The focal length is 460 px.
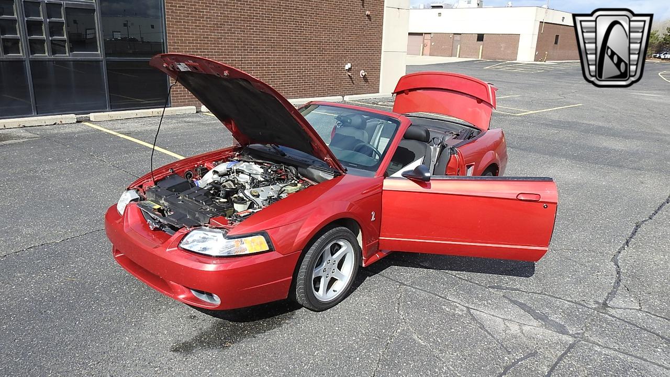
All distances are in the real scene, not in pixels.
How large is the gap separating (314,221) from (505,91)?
816 inches

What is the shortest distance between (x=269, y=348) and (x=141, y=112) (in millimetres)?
9840

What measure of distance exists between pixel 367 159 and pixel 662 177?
21.9 feet

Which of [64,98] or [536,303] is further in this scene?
[64,98]

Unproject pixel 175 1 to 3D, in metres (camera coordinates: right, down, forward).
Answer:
(-4.02, -4.71, 11.55)

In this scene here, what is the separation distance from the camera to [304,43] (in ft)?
47.7

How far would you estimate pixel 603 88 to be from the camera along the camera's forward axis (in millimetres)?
25219

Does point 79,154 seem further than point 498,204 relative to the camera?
Yes

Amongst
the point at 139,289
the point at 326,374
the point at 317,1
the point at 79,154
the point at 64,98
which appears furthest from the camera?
the point at 317,1

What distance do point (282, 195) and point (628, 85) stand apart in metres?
27.1

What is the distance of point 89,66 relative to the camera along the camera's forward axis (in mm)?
10891

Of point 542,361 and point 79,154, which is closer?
point 542,361

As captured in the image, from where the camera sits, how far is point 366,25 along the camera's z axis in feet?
53.3

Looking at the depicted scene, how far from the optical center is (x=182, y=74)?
157 inches

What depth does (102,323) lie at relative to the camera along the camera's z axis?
10.7 feet

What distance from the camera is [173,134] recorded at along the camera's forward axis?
9.57 metres

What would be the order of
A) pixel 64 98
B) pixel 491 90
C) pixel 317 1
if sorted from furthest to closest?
1. pixel 317 1
2. pixel 64 98
3. pixel 491 90

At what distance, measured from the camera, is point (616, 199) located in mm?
6559

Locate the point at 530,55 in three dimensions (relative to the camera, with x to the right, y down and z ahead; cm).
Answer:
(1995, -1354, 4684)

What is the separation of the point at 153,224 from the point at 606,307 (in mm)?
3678

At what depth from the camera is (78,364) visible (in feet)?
9.41

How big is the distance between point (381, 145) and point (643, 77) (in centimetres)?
3839

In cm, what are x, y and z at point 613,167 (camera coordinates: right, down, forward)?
(515, -39, 848)
